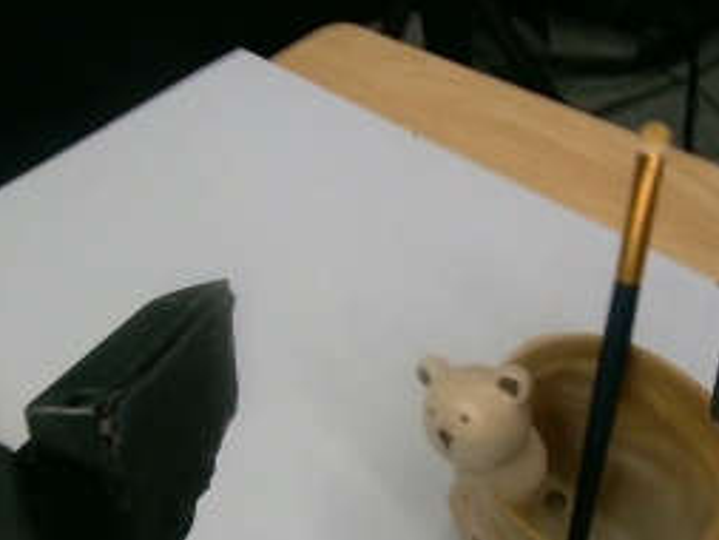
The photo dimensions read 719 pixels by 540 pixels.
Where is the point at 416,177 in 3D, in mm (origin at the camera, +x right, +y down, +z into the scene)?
(34, -54, 360)

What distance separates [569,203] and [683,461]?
0.197m

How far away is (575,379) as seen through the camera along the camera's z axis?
0.617 feet

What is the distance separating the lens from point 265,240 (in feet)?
1.152

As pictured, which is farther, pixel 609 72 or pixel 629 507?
pixel 609 72

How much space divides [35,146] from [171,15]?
0.285 meters

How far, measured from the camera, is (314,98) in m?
0.438

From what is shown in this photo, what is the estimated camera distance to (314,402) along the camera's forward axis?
0.274 m

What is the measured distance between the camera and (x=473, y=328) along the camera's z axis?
281mm

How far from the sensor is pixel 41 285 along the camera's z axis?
36.6cm

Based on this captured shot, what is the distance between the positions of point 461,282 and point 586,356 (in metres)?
0.121

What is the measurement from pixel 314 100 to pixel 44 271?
0.662ft

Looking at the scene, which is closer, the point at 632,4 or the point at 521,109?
the point at 521,109

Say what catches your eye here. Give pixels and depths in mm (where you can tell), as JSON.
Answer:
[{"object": "tan bear-figure pen holder", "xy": [606, 515]}, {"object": "pencil", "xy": [615, 362], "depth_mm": 157}]

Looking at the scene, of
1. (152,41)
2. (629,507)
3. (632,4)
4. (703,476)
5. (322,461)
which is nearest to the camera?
(703,476)

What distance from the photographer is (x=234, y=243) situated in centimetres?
35.5

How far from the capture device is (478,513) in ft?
0.546

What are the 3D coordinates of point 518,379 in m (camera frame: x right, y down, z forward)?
(0.038, 0.026, 0.142)
